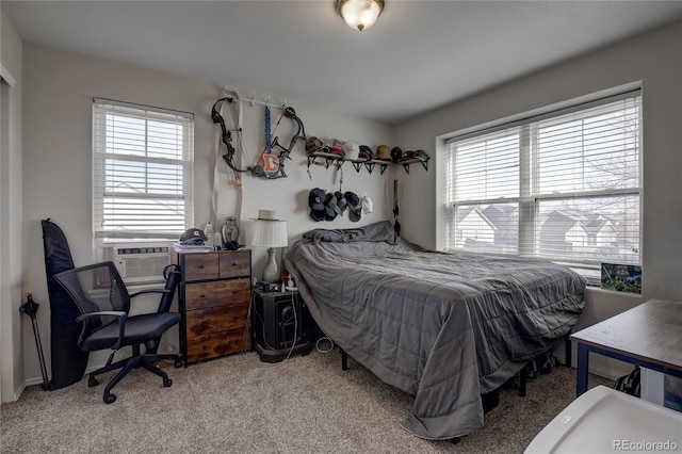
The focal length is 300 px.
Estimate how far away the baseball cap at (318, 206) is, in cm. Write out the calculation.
Edge pixels: (317, 187), (315, 221)
True size ≈ 39.2 cm
Size in pixels = √((317 − 315)² + (221 − 187)²) = 34 px
Depth = focal length × true size ÷ size in pixels = 300 × 39.2 ÷ 34 = 345.9 cm
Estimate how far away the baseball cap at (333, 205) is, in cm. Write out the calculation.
Edge pixels: (333, 192), (333, 220)
True size ≈ 33.2 cm
Size in pixels = 220 − 192 = 28 px
Depth = focal length × true size ÷ size in pixels = 300 × 33.2 ÷ 28 = 355.7 cm
